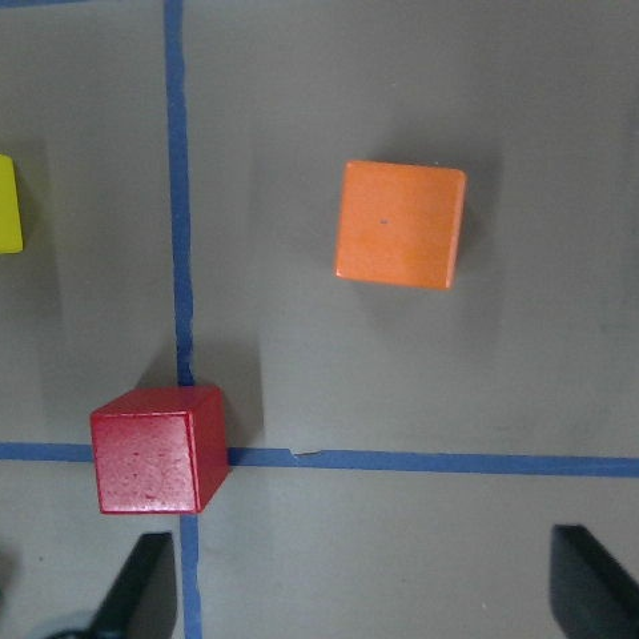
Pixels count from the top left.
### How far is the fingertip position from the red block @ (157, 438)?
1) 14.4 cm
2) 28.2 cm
1

